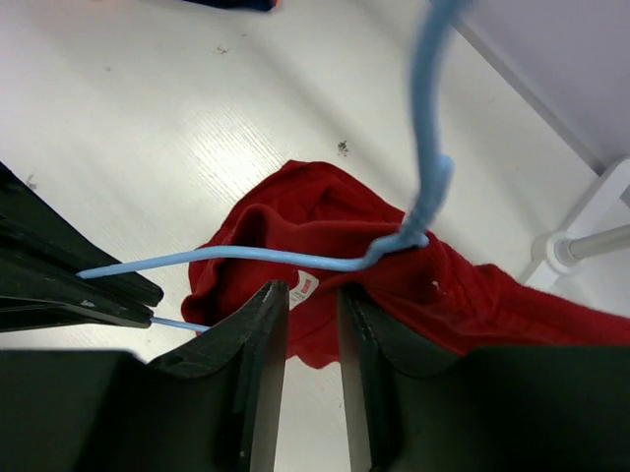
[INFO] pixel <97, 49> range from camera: 46.6 cm
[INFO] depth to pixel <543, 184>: 53.0 cm
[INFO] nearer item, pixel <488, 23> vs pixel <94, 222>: pixel <94, 222>
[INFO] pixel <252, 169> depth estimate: 46.8 cm
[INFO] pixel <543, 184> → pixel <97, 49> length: 60.4 cm
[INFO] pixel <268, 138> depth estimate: 47.9 cm
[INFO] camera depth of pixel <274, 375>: 10.9 cm
